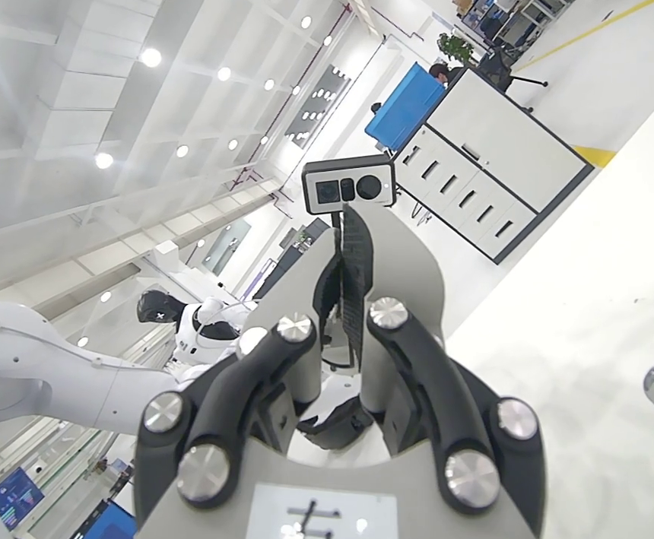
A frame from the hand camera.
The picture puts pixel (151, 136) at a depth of 4.42 metres.
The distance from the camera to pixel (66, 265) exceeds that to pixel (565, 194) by 2.73 metres.
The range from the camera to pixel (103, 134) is 3.78 metres.
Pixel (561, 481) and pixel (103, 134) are 4.70 metres apart.
